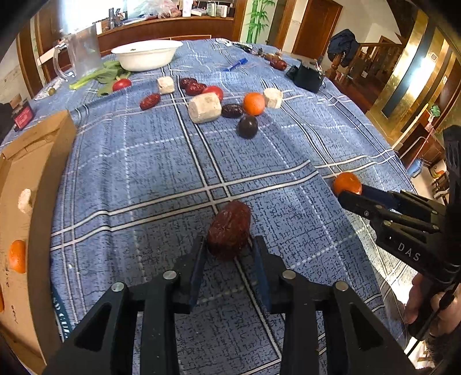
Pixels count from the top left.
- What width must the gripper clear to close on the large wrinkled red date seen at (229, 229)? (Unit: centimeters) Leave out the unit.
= 2.6
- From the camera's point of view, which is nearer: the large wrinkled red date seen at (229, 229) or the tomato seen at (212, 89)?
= large wrinkled red date
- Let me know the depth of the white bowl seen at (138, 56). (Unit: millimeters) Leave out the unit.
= 217
